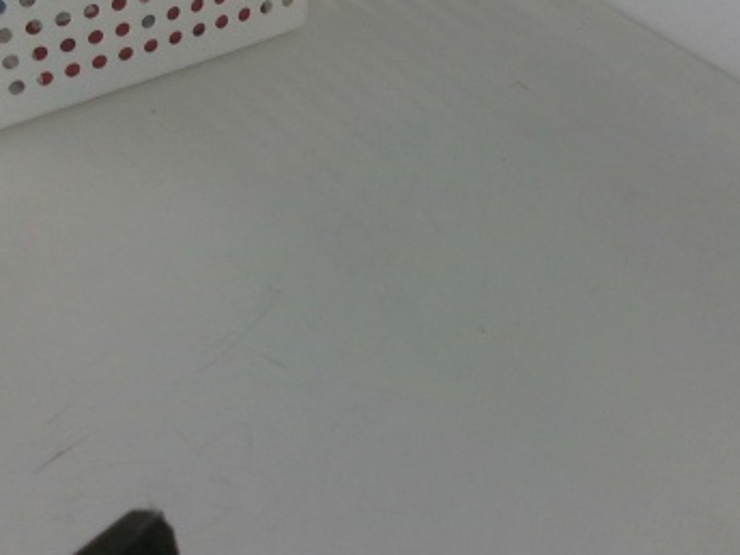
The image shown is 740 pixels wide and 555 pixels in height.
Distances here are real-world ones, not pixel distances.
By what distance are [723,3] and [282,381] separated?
378mm

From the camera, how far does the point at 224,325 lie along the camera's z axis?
472 mm

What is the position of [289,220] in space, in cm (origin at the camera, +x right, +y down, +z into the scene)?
(-4.3, -3.0, 52.6)

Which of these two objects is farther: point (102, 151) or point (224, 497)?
point (102, 151)

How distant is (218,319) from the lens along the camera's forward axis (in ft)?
1.556

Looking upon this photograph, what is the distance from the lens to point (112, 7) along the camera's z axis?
548 millimetres

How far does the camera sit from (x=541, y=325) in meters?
0.478

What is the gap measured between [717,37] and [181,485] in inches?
17.47

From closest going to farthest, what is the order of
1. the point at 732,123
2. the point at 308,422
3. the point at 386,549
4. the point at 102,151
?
the point at 386,549, the point at 308,422, the point at 102,151, the point at 732,123

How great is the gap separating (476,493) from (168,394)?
145 mm

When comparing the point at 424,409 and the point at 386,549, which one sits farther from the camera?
the point at 424,409

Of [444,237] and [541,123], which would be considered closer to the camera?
[444,237]

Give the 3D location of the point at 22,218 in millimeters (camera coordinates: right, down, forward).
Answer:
(-180, -30, 519)

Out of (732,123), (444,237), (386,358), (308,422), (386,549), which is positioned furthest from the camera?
(732,123)

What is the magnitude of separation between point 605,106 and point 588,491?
0.935 feet

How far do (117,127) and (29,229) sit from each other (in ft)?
0.299

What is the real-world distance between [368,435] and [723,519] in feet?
0.512

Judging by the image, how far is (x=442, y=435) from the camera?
430 millimetres

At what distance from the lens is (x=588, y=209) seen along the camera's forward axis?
539mm

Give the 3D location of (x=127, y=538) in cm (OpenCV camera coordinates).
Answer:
(-2.6, 2.8, 10.5)

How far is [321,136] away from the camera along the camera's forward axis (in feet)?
1.894

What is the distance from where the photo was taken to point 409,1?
68.8cm

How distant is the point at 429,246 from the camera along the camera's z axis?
515 millimetres
